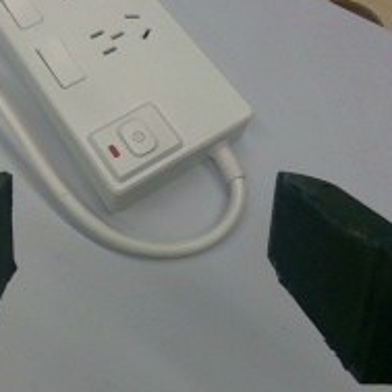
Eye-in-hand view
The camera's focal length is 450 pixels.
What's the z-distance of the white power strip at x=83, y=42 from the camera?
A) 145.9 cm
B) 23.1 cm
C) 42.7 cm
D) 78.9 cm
B)
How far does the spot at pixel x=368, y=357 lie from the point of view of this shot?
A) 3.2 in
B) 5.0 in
A)
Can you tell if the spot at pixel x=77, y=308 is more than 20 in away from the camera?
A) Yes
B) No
B)
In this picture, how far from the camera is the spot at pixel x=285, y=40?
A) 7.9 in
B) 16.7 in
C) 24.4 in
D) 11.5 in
D)
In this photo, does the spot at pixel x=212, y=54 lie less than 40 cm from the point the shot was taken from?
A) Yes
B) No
A)
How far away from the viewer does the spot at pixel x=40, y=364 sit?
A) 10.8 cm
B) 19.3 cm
B)
